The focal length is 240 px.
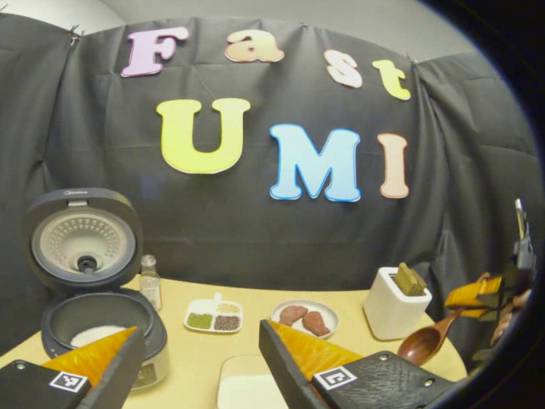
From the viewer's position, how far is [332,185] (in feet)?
3.00

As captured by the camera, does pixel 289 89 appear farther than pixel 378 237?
No

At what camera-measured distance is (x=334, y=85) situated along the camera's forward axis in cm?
85.0

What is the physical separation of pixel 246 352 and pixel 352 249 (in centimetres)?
66.4

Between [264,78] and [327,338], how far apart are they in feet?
3.39

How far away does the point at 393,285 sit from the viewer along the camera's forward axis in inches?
23.46

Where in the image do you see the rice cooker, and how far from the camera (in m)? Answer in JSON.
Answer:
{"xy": [96, 327], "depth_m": 0.350}

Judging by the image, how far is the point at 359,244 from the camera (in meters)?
0.97

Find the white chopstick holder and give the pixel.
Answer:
[393, 305]

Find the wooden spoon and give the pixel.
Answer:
(424, 342)

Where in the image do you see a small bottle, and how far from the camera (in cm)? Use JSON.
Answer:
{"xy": [150, 283], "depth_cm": 55.6}

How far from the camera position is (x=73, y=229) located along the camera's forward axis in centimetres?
30.9

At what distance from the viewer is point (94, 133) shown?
0.71m

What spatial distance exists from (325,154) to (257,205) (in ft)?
1.16

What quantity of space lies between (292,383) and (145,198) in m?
0.87

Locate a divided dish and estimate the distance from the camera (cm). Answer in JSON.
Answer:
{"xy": [211, 316], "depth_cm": 60.6}

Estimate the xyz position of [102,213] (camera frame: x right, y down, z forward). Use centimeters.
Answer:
(-29.6, 1.5, 32.8)

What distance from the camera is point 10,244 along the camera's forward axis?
42.7cm

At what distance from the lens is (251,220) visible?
87.3 centimetres

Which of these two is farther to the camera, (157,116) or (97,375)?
(157,116)

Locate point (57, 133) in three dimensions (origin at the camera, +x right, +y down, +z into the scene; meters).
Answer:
(-0.882, -0.385, 0.632)

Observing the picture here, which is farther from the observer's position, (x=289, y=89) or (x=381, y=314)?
(x=289, y=89)
